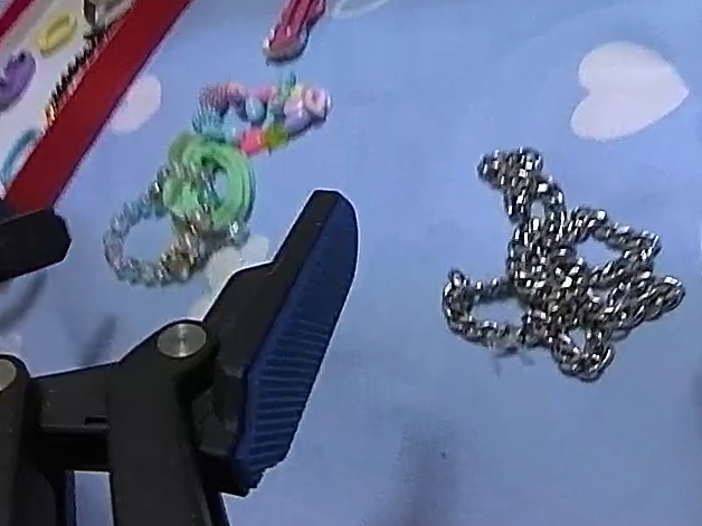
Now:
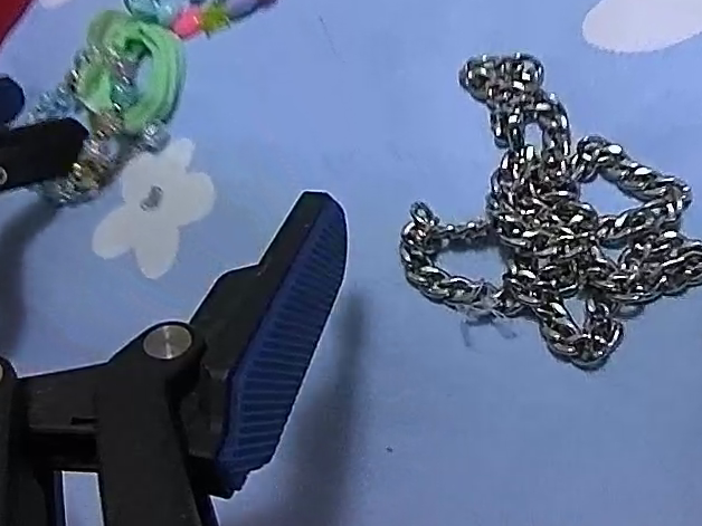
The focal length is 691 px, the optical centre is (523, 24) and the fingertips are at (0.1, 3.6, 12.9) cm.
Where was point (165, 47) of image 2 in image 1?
[236, 162]
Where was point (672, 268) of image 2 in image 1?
[647, 300]
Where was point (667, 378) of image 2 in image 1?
[650, 385]
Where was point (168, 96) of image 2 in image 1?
[244, 201]
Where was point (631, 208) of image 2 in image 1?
[614, 258]
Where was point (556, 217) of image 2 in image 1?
[559, 270]
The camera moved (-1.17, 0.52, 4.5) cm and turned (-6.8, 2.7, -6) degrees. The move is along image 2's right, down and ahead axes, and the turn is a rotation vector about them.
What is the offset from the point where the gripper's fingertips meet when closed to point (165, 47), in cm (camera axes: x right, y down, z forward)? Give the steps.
Match in image 1: (236, 162)
Lens distortion: too large to triangulate
Depth ≈ 19.7 cm
Right of the camera ≈ -11.3 cm
Down from the camera ≈ 0.7 cm
From the fingertips = (right, down, depth) - fingertips = (-11.3, 0.7, 19.7) - (0.1, 3.6, 12.9) = (-11.4, -2.9, 6.8) cm
Is that point where the fingertips would close? no
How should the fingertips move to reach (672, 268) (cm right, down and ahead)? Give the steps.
Match in image 1: (647, 300)
Lens distortion: noticeable, but triangulation still works here
Without the rotation = (647, 300) rotated by (6.8, -2.7, 6) degrees = (586, 217)
Shift in x = 586 - 672 = -86 px
Pixels from centre = 586 - 523 = 63 px
Depth = (focal length * move right - pixels from centre * move ahead) / shift = (691 * (-1.17) - 63 * 4.5) / (-86) = (-808.47 - 283.5) / (-86) = -1091.97 / (-86) = 12.7 cm
Right of the camera ≈ 2.9 cm
Down from the camera ≈ 4.8 cm
From the fingertips = (right, down, depth) - fingertips = (2.9, 4.8, 12.7) - (0.1, 3.6, 12.9) = (2.8, 1.2, -0.2) cm
Is that point where the fingertips would close? maybe
